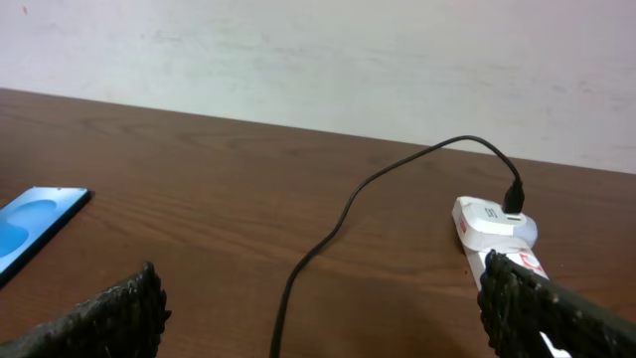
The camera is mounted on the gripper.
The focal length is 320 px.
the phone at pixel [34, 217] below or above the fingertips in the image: above
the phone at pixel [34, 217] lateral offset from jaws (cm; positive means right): -31
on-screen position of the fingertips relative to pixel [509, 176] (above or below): below
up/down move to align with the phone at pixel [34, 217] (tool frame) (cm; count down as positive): 11
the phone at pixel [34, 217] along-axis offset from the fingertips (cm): 22
